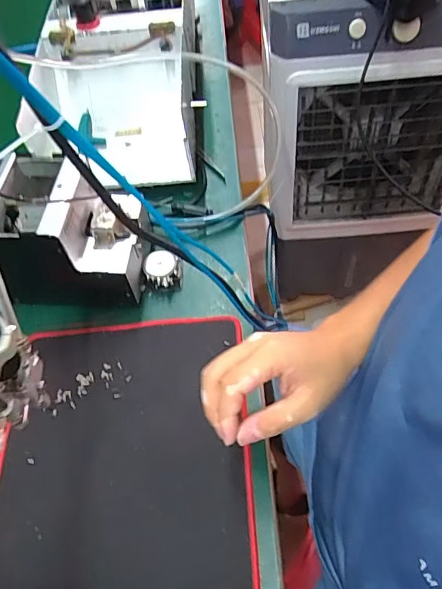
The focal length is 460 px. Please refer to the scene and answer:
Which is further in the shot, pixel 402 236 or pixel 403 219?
pixel 402 236

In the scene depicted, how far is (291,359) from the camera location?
0.382m

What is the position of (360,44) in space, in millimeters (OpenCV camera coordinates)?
(217, -389, 705)

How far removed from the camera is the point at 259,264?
146.8cm

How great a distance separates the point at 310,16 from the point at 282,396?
603 millimetres

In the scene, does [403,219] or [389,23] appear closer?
[389,23]

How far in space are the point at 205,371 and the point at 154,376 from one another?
0.157 metres

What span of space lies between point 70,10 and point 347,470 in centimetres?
78.7

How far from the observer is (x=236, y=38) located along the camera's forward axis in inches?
80.15

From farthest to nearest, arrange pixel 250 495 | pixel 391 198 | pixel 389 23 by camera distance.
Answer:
pixel 391 198 → pixel 389 23 → pixel 250 495

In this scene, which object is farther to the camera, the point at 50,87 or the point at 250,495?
the point at 50,87

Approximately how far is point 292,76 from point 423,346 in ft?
1.973

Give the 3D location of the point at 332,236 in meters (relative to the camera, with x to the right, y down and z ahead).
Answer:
(0.261, -0.136, 1.068)

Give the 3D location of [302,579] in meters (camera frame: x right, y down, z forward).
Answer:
(0.156, 0.543, 0.882)

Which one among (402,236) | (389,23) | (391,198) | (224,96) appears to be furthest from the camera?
(402,236)

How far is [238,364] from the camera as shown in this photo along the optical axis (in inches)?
15.22

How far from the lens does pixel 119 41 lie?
2.259 ft

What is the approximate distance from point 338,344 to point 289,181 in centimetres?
59.1

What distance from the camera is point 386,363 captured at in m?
0.351

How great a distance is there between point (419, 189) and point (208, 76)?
49.1 centimetres

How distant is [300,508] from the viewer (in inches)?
41.07

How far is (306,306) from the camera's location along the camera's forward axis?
134.2cm

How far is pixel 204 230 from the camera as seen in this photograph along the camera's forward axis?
65.1 cm
